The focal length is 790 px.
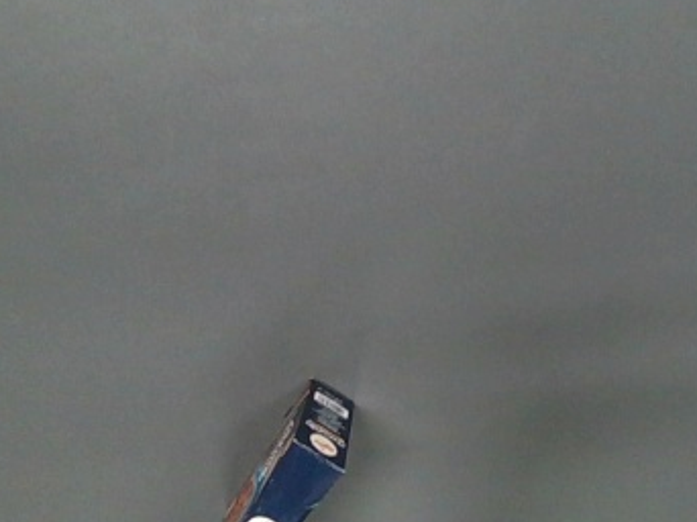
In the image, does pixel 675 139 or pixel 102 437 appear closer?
pixel 675 139

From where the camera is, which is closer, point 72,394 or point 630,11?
point 630,11

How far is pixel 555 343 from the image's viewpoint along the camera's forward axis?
2.132ft

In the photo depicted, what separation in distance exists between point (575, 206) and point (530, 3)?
159mm

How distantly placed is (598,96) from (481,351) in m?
0.225

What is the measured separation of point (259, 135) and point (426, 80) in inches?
5.36

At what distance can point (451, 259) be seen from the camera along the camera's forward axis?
64.1 centimetres

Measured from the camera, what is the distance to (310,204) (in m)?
0.641

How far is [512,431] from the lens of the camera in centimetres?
67.2

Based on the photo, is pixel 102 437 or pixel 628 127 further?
pixel 102 437

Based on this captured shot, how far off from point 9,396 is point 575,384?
0.486 meters

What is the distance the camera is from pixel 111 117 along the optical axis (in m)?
0.636

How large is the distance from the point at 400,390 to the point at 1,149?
37.2 cm

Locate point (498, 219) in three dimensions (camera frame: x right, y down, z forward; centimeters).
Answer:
(12.1, -3.3, 62.8)

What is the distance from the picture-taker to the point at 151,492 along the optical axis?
2.334 feet

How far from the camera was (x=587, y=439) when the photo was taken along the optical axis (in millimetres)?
667

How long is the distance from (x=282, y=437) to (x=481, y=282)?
0.667ft

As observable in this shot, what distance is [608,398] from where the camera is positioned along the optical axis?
25.85 inches

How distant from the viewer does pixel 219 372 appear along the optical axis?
0.682 metres

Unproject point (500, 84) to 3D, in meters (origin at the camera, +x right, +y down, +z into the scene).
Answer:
(0.117, -0.135, 0.604)

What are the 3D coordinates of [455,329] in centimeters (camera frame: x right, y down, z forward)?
(9.0, 5.7, 65.5)
